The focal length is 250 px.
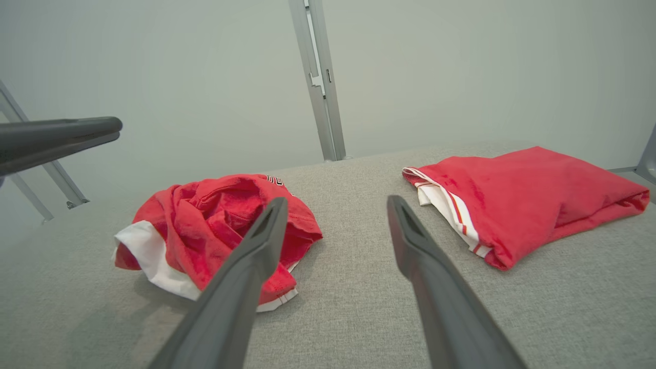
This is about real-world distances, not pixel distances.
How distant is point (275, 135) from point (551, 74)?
780mm

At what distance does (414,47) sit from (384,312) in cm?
65.8

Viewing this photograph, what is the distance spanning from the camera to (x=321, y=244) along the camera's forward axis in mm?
291

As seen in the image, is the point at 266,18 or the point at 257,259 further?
the point at 266,18

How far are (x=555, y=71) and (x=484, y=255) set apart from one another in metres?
0.712

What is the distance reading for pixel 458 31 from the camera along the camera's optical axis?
0.622 metres

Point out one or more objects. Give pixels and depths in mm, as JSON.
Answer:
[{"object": "garment", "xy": [205, 205], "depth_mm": 235}]

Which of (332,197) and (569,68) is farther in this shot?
(569,68)

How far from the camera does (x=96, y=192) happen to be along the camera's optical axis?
3.138ft

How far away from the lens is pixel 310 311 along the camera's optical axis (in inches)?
8.92

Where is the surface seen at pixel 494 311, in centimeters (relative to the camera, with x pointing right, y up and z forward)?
(13.3, -10.1, 20.0)

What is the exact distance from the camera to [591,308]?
0.187 m

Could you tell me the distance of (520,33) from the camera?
0.612 m

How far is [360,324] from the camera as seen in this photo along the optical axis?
21.1 centimetres

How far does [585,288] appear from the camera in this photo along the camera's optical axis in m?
0.200

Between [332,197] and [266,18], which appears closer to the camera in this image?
[332,197]

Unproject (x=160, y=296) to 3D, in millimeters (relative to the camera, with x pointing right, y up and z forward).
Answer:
(-182, -121, 268)

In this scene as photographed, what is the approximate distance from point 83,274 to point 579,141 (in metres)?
1.172
